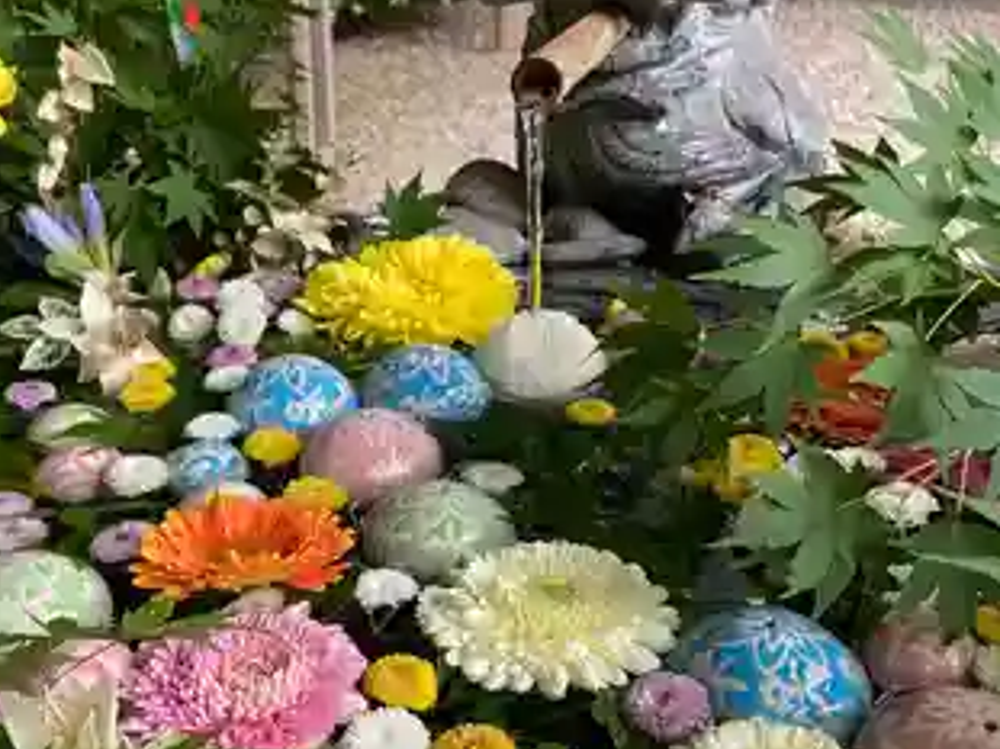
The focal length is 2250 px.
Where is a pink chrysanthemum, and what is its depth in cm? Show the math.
Position in the image: (249, 683)
Edge pixels: (130, 695), (361, 673)
Size in pixels = √((361 − 130)² + (695 − 673)²) = 232 px
True size ≈ 9.1 cm
Distance from the camera = focal length × true size / size in pixels = 2250 × 9.1 / 232 = 88.3 cm
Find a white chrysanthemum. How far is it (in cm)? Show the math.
Position in the image: (551, 618)
Edge pixels: (419, 618), (676, 622)
Size in pixels = √((676 − 419)² + (622 − 618)²) = 257 px
True size ≈ 10.5 cm
Distance from the camera = focal length × true size / size in pixels = 2250 × 10.5 / 257 = 91.9 cm
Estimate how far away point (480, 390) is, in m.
1.14
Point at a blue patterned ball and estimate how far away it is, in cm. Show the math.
Position in the image: (776, 670)
Edge pixels: (683, 638), (869, 702)
Size in pixels = √((869 − 683)² + (702 − 638)²) = 197 px
True size ≈ 7.8 cm
Distance from the camera = focal length × true size / size in pixels = 2250 × 7.8 / 197 = 89.1 cm
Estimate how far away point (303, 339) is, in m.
1.22
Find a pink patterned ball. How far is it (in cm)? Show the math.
Position in the image: (374, 454)
Edge pixels: (303, 454), (442, 451)
Size in pixels = √((442 − 303)² + (454 − 451)²) = 139 px
True size ≈ 6.5 cm
Distance from the camera = focal length × true size / size in pixels = 2250 × 6.5 / 139 = 105.2 cm
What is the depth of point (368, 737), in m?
0.88
